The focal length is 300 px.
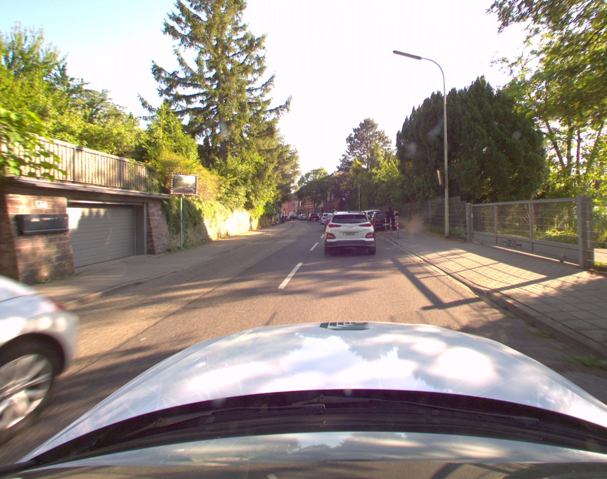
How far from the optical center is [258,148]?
26.9 meters

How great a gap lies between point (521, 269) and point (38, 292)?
26.3 ft

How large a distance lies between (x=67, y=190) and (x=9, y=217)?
1.50 meters

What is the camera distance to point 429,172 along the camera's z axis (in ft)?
51.2

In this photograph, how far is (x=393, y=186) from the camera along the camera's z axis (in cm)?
2608

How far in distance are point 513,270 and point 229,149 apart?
2271cm

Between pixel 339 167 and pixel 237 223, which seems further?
pixel 339 167

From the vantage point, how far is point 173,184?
13.5 metres

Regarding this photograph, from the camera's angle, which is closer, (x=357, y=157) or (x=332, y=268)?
(x=332, y=268)

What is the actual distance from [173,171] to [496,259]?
41.9 ft

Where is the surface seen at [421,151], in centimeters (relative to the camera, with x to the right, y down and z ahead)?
(719, -521, 1677)

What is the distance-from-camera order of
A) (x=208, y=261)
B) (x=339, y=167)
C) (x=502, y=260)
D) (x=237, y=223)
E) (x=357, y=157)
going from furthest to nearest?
(x=339, y=167)
(x=357, y=157)
(x=237, y=223)
(x=208, y=261)
(x=502, y=260)

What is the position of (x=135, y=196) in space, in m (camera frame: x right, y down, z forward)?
(-5.72, -1.54, 11.00)

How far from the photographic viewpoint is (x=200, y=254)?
1282 centimetres

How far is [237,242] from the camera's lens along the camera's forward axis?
16979 millimetres

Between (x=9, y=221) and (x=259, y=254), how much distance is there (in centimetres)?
657

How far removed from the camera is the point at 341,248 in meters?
10.2

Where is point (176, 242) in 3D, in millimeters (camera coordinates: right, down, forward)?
(-5567, 66, 14201)

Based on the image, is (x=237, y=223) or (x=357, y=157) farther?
(x=357, y=157)

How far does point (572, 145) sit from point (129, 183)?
79.6ft

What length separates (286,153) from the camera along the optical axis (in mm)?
46854

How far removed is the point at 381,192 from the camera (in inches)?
1187

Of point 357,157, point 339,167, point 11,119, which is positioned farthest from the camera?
point 339,167
